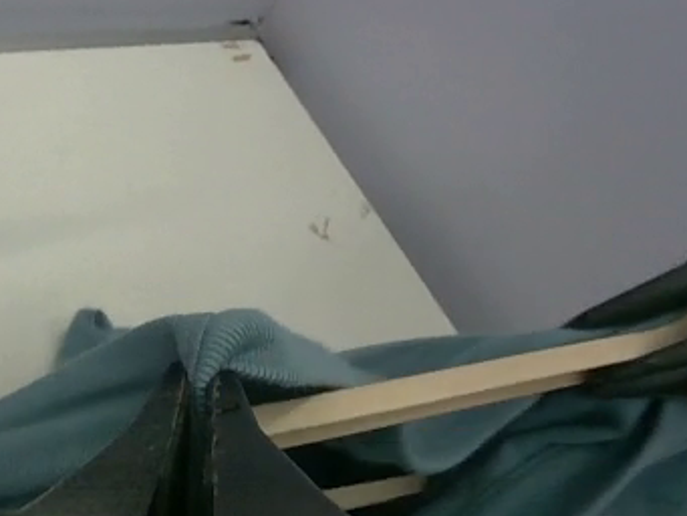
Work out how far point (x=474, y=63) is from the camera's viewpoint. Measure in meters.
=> 0.832 m.
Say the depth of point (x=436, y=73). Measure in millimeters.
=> I'd say 860 mm.
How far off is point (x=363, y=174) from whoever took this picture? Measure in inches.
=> Roughly 37.1 in.
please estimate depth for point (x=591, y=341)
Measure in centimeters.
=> The camera is 20.3 cm from point (x=591, y=341).
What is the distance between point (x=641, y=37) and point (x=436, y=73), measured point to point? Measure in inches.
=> approx 8.1 in
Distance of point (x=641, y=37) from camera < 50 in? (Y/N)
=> Y
